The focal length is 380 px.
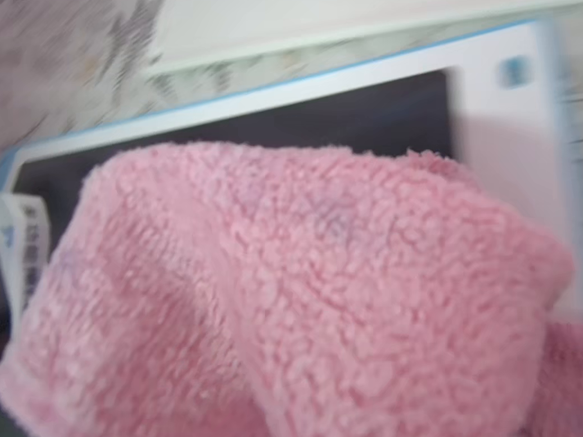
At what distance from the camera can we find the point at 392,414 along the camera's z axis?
0.061 metres

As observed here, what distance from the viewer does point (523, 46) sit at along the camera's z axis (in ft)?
0.338

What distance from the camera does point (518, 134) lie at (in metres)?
0.098

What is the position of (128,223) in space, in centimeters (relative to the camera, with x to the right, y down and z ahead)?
(-3.5, 0.1, 9.0)

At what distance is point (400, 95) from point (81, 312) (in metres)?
0.100

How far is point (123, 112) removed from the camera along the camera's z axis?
0.200 meters

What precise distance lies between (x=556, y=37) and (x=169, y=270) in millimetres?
121

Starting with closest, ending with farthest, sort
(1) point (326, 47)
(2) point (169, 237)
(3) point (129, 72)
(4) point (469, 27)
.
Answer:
(2) point (169, 237), (4) point (469, 27), (1) point (326, 47), (3) point (129, 72)

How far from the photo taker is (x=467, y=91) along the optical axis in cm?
10.7

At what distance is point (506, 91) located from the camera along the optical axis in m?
0.102

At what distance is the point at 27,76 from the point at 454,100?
0.859 ft

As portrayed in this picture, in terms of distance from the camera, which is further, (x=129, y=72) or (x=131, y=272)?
(x=129, y=72)

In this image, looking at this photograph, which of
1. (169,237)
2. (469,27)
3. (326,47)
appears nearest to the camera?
(169,237)

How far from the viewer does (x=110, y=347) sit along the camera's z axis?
85mm

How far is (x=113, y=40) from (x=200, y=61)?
7.7 centimetres

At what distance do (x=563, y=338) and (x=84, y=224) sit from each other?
4.38 inches

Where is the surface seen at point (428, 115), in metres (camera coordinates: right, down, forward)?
(0.043, -0.030, 0.111)

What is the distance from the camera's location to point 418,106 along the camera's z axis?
11.3 cm

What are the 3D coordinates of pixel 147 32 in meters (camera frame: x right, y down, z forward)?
(-0.074, -0.092, 0.208)

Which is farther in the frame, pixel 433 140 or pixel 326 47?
pixel 326 47

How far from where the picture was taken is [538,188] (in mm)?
93

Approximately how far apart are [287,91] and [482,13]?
73 mm

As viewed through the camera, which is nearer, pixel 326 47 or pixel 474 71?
pixel 474 71
